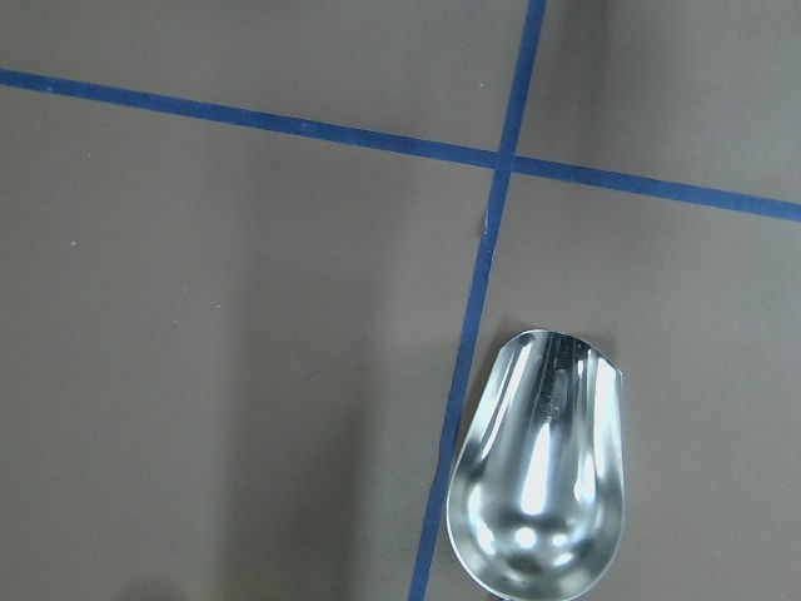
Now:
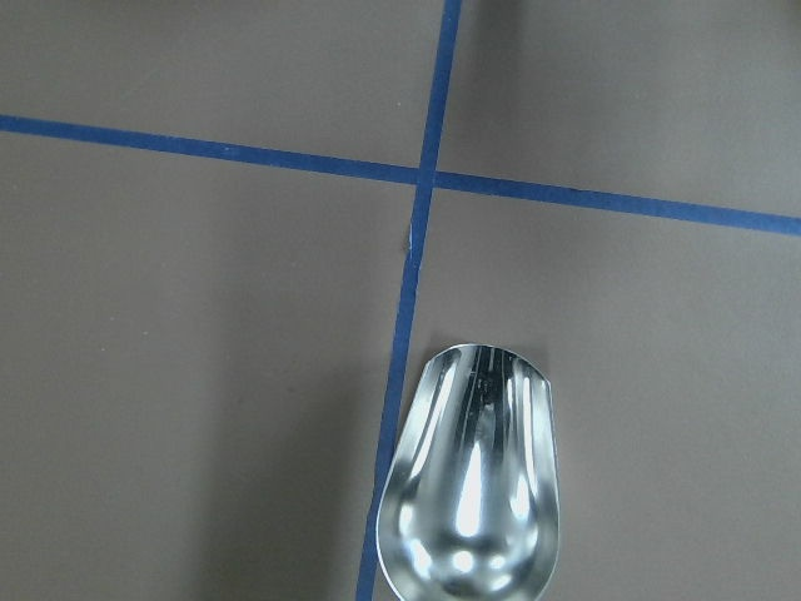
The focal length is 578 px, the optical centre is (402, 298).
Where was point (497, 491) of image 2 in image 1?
[563, 473]
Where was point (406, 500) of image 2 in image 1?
[473, 478]
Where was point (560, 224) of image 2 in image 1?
[637, 214]
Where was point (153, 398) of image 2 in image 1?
[225, 369]
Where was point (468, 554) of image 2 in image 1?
[531, 531]
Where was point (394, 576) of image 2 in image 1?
[461, 549]
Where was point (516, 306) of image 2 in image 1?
[588, 294]
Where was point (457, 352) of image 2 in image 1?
[530, 337]
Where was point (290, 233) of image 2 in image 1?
[366, 212]
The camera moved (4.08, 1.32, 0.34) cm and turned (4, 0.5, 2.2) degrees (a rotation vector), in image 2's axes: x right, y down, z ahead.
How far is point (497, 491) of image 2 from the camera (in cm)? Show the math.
In image 1: (563, 473)
Lens distortion: small
Without the rotation = (563, 473) rotated by (-4, -0.5, -2.2) degrees = (569, 511)
Disparity in x = 569 - 497 = 72 px
Pixels from centre = 569 - 402 = 167 px
Depth = (focal length · move right - pixels from centre · move ahead) / disparity = (578 · 4.08 - 167 · 0.34) / 72 = (2358.24 - 56.78) / 72 = 2301.46 / 72 = 32.0 cm
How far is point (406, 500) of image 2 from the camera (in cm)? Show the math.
In image 1: (473, 478)
Lens distortion: small
Without the rotation = (473, 478) rotated by (-4, -0.5, -2.2) degrees = (477, 520)
Disparity in x = 477 - 406 = 71 px
Pixels from centre = 477 - 402 = 75 px
Depth = (focal length · move right - pixels from centre · move ahead) / disparity = (578 · 4.08 - 75 · 0.34) / 71 = (2358.24 - 25.5) / 71 = 2332.74 / 71 = 32.9 cm
